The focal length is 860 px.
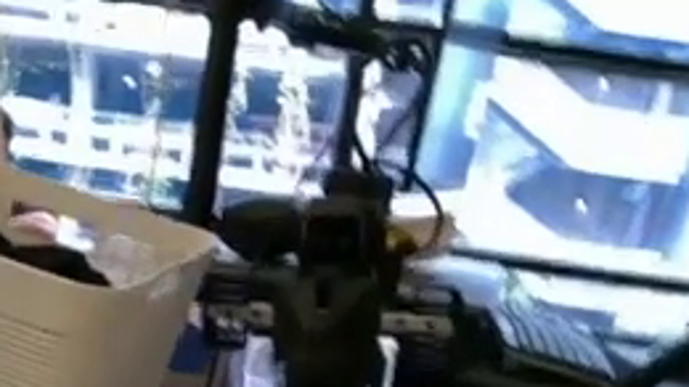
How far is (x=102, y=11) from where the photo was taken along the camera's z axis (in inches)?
93.65

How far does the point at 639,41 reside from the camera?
245.5 centimetres

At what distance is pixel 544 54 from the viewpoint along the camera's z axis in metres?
2.468

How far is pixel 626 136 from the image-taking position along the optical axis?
2.497 m

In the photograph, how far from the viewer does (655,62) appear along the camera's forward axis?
8.082 ft

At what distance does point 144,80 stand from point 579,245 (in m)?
1.314

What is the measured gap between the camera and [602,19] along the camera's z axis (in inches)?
96.68

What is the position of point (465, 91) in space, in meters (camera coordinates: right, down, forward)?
(0.328, -0.276, 2.471)

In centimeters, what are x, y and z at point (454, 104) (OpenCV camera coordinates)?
(30.0, -24.0, 247.2)

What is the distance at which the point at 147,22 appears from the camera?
238.5 cm

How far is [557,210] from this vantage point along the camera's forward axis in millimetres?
2512

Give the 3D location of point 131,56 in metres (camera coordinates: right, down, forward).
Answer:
(-0.593, -0.374, 2.393)

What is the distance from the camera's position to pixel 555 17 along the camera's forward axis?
2452 mm

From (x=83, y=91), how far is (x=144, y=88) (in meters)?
0.173
